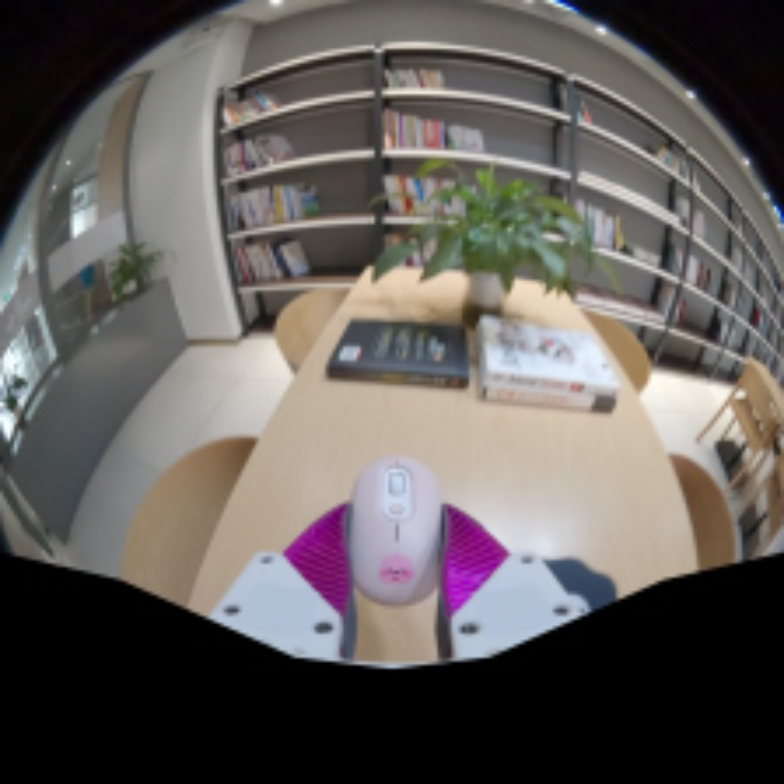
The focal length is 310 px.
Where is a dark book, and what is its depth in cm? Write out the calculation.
Location: (393, 351)
Edge pixels: (339, 348), (468, 357)
Size in the image = sqrt((468 - 339)^2 + (357 - 348)^2) = 129 px
Physical size: about 24.0 cm
Depth = focal length * physical size / size in the image = 310 * 24.0 / 129 = 57.7 cm
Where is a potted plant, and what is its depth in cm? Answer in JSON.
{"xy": [502, 229], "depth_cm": 49.3}
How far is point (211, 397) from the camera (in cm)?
170.4
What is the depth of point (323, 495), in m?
0.366
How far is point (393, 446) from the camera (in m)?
0.428
